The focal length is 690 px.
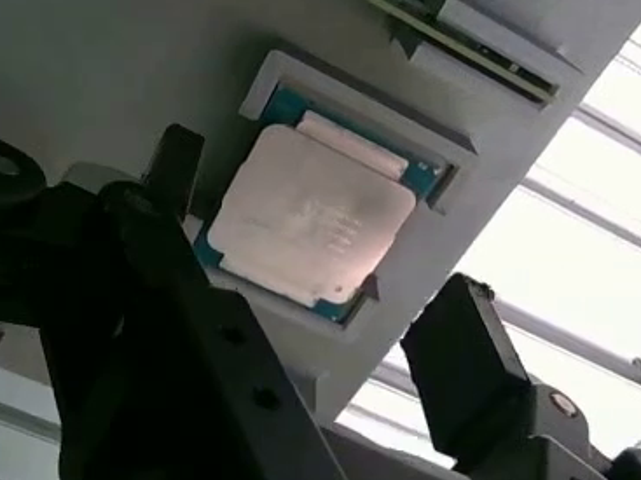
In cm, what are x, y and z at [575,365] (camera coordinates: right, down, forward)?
(8.2, 4.1, 22.6)

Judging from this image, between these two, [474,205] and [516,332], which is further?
[516,332]

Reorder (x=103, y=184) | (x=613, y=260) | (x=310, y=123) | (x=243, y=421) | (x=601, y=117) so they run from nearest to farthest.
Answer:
(x=243, y=421) < (x=103, y=184) < (x=310, y=123) < (x=601, y=117) < (x=613, y=260)

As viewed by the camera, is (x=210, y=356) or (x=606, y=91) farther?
(x=606, y=91)

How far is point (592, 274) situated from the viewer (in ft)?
0.687

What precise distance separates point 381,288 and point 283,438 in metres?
0.131

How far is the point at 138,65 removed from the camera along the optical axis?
6.66 inches

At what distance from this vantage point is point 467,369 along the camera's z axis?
0.422 feet

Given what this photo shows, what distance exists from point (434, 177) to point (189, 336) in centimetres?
10.4

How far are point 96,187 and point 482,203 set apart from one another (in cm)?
11.0

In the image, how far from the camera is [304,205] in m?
0.172

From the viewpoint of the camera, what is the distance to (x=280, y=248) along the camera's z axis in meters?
0.179

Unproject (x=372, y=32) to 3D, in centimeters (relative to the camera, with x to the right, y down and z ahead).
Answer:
(1.2, -4.9, 16.7)

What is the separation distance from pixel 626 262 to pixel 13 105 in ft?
0.579

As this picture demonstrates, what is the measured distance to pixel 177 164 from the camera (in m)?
0.128

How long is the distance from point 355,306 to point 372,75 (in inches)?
2.44

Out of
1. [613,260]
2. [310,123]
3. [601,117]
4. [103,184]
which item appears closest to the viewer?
[103,184]

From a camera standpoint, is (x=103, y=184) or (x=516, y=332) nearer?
(x=103, y=184)

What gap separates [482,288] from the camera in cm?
14.8

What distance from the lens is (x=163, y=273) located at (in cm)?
9.6

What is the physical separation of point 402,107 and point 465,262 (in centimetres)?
5.5

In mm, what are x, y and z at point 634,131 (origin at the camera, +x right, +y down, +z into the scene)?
(83, -29, 189)

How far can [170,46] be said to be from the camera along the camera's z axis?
0.549ft
